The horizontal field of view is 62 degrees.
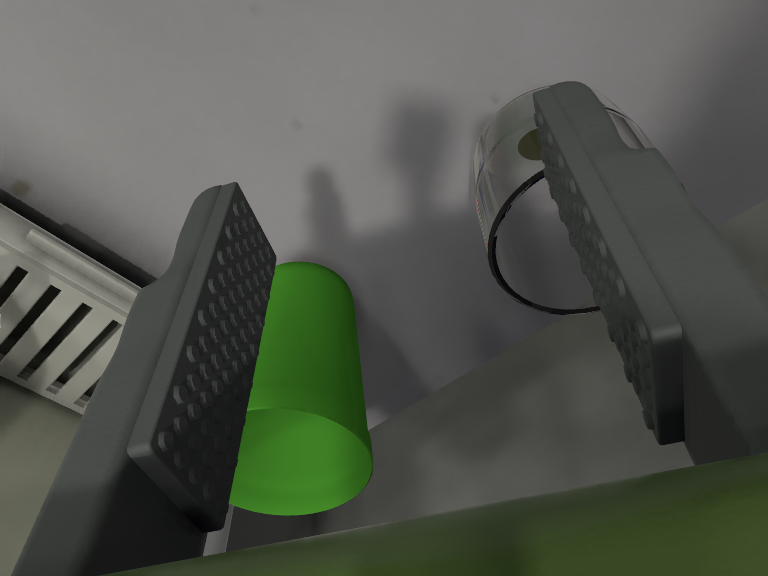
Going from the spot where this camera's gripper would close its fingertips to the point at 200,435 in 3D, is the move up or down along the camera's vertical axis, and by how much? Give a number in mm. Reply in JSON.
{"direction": "down", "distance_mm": 50}

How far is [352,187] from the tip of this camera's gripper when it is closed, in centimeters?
16.1

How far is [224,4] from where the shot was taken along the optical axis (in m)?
0.25

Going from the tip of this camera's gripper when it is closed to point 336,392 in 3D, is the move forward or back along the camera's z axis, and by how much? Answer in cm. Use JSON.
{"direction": "forward", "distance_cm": 11.7}

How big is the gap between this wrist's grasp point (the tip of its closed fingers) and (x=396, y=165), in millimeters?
155

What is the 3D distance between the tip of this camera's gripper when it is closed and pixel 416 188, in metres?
0.16

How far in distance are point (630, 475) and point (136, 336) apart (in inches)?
19.97

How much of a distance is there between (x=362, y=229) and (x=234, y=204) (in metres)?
0.19

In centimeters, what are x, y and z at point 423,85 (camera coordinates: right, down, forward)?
(1.7, -8.6, 27.1)

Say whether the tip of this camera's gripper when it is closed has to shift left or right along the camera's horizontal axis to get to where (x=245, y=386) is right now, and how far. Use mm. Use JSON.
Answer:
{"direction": "left", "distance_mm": 27}

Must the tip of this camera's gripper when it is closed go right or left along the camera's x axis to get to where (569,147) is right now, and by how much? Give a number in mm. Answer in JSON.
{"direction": "right", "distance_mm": 29}

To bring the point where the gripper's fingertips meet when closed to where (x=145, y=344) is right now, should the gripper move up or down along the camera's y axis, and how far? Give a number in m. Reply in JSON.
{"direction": "down", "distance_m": 0.036}

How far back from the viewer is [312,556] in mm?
50

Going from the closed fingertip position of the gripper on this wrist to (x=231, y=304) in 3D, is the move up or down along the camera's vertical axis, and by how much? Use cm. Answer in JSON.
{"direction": "down", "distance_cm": 3.1}

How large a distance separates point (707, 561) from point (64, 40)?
288mm

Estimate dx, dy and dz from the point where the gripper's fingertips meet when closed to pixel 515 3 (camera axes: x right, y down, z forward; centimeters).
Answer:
(5.0, -8.4, 10.7)

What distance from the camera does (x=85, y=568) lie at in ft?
0.24

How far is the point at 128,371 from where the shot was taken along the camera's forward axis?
95 mm

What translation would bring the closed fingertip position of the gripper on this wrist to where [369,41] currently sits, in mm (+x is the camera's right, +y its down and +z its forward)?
(-8, -73, 116)

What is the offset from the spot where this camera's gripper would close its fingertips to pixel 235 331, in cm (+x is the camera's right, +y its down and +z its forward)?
(-2.9, 3.6, -2.6)
